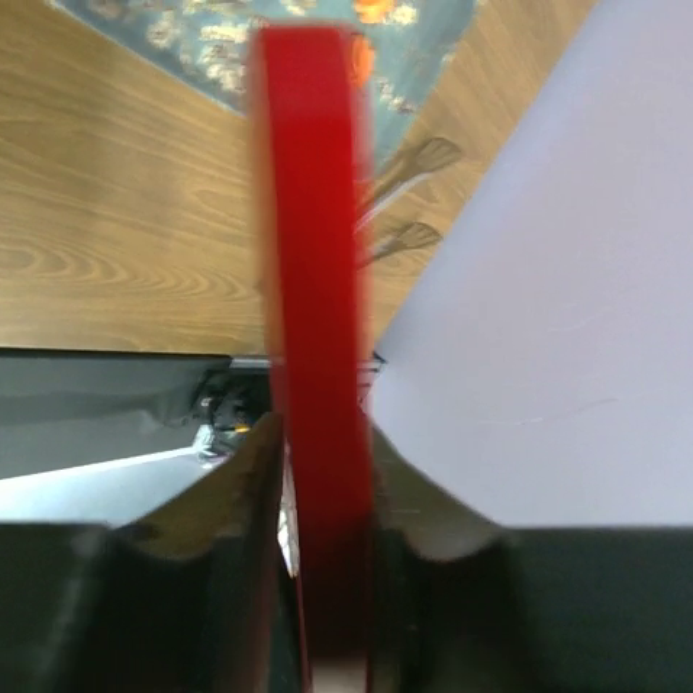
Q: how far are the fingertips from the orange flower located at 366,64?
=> The orange flower located at 366,64 is 40.6 cm away.
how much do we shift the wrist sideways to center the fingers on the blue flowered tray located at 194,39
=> Maybe 7.4 cm left.
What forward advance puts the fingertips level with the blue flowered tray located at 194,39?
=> Estimated 28.5 cm.
